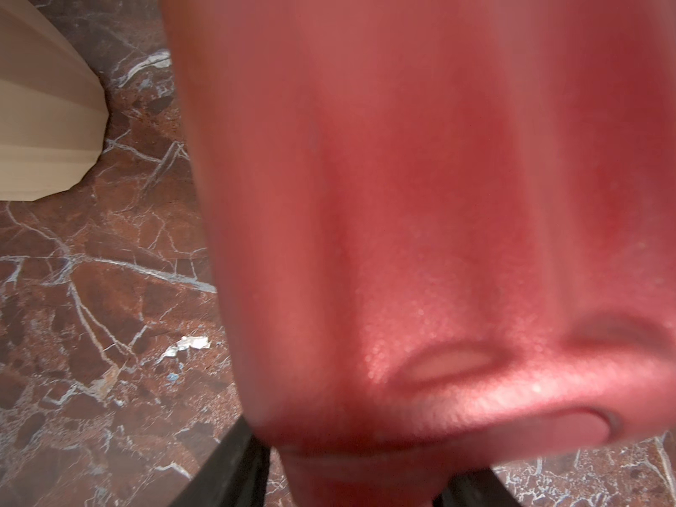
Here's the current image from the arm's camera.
Depth estimate for the spot at column 486, row 463, please.
a. 26 cm
b. 13 cm
c. 6 cm
d. 3 cm
c
Depth estimate for the spot at column 30, row 413, please.
a. 17 cm
b. 29 cm
c. 6 cm
d. 10 cm
b
Depth estimate for the spot at column 83, row 102, please.
a. 49 cm
b. 25 cm
b
Depth estimate for the spot at column 110, row 463, please.
a. 44 cm
b. 29 cm
b
Depth estimate for the spot at column 51, row 153, please.
a. 12 cm
b. 24 cm
c. 6 cm
b
Depth estimate for the spot at column 136, row 261, please.
a. 44 cm
b. 20 cm
c. 30 cm
c
Is the spot at column 69, row 322 less than 20 cm away from where the picture was taken?
a. Yes
b. No
b
Straight-line distance, the spot at column 51, row 153 to the spot at column 30, row 413?
a. 16 cm
b. 11 cm
c. 24 cm
c
